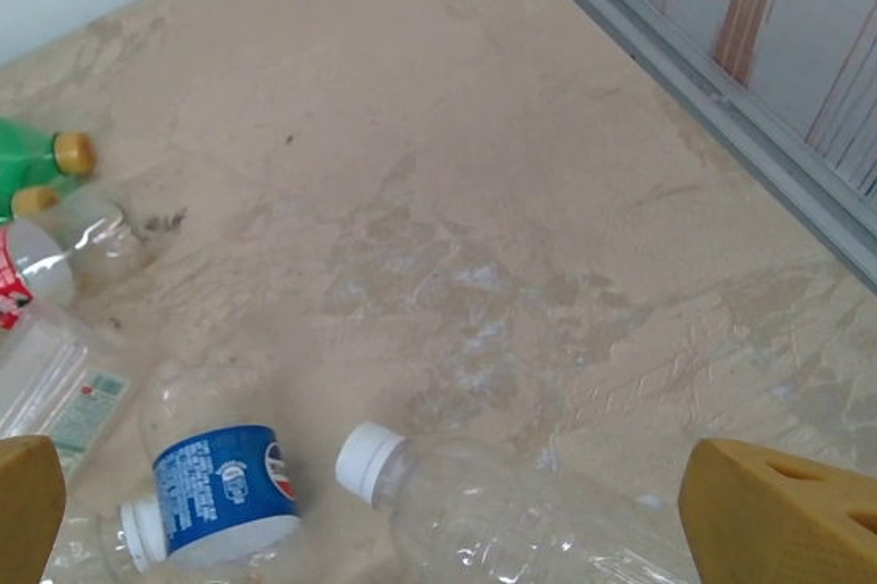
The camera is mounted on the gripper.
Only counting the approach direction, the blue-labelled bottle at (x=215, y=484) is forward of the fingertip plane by 11.5 centimeters.
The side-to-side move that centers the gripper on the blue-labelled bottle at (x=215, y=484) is 6.4 centimeters to the left.
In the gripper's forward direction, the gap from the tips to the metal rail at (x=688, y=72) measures 37.2 centimeters.
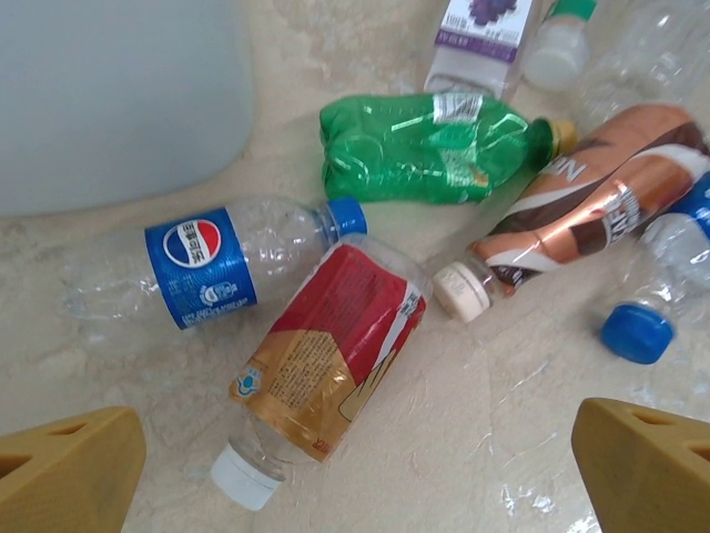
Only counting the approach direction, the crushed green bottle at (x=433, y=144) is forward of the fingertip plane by 19.3 centimeters.
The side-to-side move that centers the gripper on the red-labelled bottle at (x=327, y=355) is 1.1 centimeters to the left.
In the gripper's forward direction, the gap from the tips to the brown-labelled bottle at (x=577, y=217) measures 14.3 centimeters.
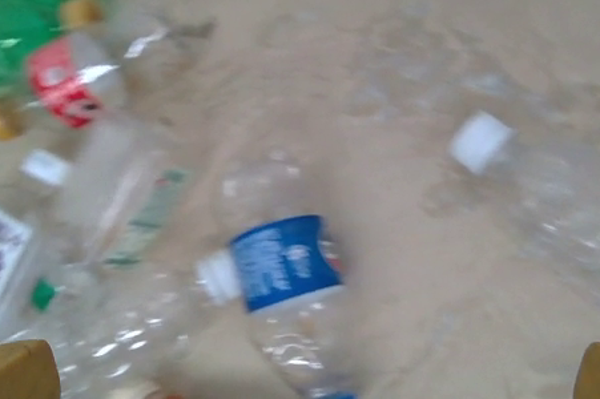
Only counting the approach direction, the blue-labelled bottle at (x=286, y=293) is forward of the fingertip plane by 14.5 centimeters.
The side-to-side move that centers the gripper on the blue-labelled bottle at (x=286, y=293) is 1.6 centimeters to the left.
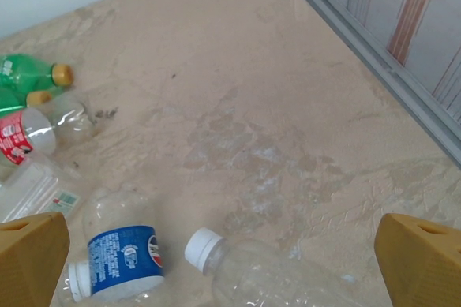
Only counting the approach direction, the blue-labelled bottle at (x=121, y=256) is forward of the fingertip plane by 9.5 centimeters.
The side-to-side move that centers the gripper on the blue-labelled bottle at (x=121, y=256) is 7.7 centimeters to the left.
